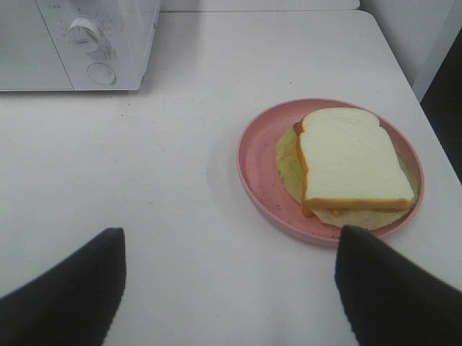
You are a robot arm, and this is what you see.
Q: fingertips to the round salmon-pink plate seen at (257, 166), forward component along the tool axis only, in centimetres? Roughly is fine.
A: Roughly 29 cm
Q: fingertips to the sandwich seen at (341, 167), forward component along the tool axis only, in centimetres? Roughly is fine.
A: Roughly 24 cm
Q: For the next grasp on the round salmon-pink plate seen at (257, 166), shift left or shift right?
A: Right
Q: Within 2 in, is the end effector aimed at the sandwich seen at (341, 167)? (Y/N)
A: N
